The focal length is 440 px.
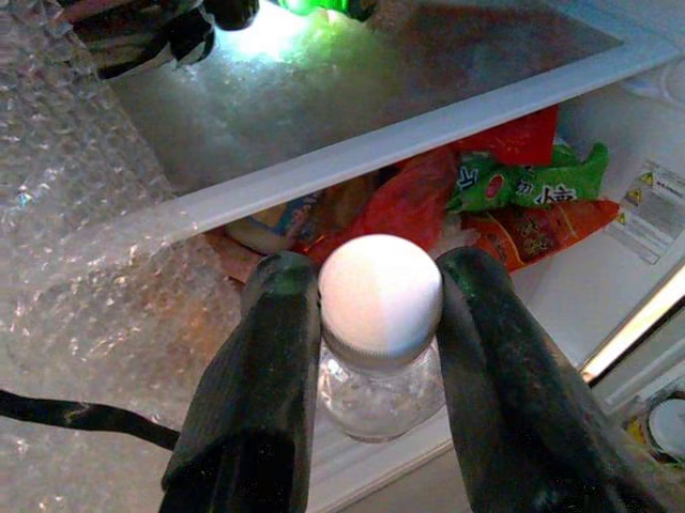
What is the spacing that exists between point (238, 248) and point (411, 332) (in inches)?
14.29

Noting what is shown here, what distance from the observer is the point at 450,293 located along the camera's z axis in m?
0.085

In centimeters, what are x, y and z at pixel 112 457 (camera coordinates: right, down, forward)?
(-9.5, 8.4, 17.6)

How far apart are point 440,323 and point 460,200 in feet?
1.196

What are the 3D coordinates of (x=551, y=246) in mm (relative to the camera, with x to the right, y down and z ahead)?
(235, -10, 489)

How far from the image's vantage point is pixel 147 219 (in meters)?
0.211

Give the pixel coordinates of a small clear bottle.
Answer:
[379,370]

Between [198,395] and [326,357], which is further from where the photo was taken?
[326,357]

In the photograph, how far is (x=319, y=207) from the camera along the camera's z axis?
0.460 meters

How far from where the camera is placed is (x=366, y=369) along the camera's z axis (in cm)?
8.9

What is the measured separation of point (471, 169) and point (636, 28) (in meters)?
0.196

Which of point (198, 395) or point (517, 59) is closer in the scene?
point (198, 395)

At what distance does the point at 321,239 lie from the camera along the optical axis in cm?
47.6

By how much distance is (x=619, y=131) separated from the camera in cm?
45.6

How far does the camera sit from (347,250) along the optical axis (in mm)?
92

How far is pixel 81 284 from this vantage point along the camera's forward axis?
0.185 meters

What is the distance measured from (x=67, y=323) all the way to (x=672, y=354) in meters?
0.620
